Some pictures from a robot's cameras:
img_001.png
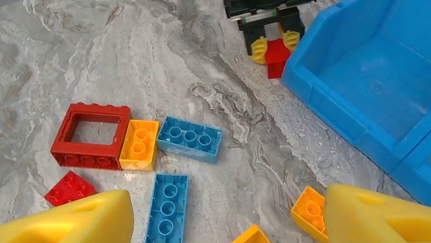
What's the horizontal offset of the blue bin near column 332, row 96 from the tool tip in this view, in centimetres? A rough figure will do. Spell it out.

Eleven centimetres to the right.

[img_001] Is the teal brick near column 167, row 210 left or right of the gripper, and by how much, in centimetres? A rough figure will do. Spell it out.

Five centimetres to the left.

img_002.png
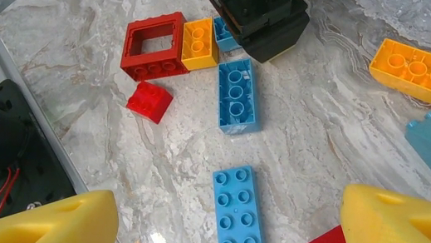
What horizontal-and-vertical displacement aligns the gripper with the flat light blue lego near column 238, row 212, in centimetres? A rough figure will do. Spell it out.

One centimetre to the right, twelve centimetres down.

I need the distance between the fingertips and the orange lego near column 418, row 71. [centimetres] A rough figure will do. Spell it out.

Twenty-two centimetres.

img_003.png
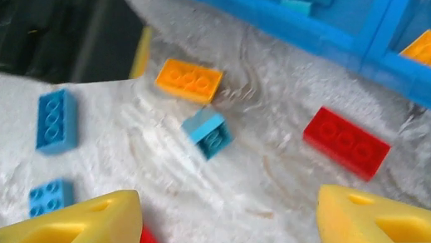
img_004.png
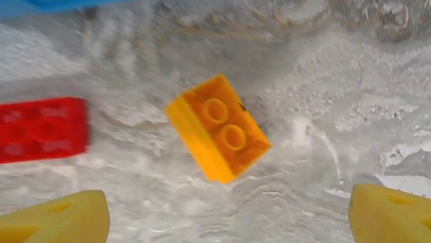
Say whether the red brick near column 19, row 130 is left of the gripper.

Yep.

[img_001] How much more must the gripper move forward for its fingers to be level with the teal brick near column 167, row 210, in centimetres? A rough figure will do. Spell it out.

Fourteen centimetres.

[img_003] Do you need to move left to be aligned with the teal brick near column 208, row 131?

Yep.

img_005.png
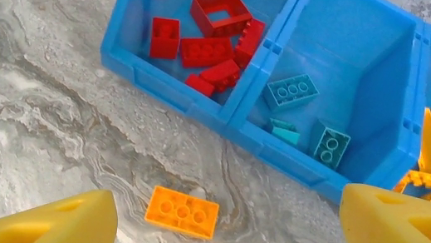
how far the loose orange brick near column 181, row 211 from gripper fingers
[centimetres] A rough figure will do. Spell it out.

Twenty-three centimetres.

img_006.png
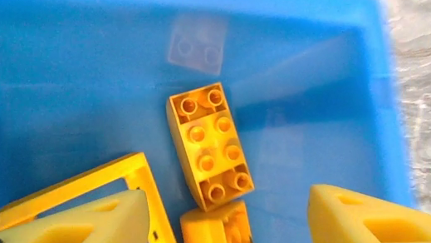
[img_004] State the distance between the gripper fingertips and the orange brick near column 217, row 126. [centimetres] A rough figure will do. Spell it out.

Seven centimetres.

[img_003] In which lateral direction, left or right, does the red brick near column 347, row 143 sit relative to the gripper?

Right.

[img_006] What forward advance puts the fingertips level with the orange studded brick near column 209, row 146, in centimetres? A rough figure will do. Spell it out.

Seven centimetres.

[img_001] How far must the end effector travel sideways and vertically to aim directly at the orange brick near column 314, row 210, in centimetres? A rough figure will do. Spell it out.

Eight centimetres to the right, sixteen centimetres down.

